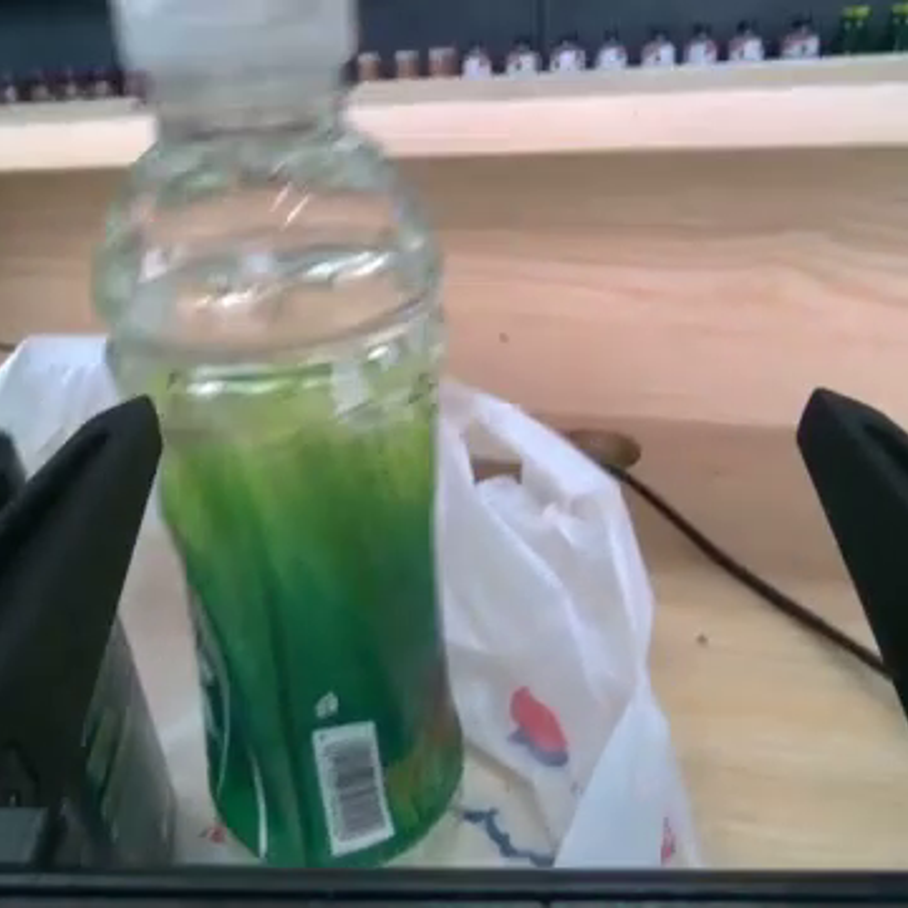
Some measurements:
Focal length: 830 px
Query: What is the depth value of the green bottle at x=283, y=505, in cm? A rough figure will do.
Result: 17
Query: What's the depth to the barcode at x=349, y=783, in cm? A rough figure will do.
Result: 21
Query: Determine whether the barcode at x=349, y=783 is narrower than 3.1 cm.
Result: Yes
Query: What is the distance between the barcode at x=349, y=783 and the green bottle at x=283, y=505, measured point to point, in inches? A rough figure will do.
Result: 3
